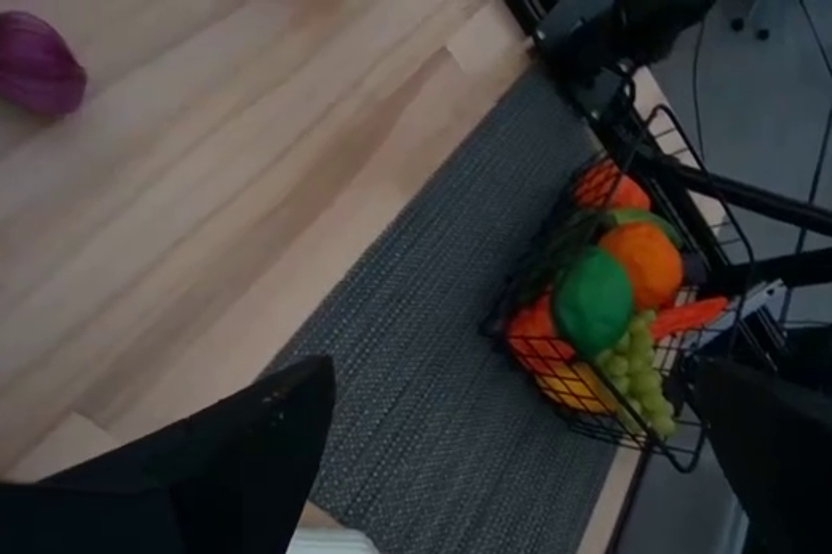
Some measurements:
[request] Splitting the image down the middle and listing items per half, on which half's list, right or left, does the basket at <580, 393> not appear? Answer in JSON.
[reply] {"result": "left"}
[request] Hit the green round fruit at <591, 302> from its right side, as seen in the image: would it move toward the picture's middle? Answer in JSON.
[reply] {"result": "yes"}
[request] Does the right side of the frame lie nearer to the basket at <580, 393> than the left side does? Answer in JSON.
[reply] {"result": "yes"}
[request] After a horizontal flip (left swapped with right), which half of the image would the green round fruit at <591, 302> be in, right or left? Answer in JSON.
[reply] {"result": "left"}
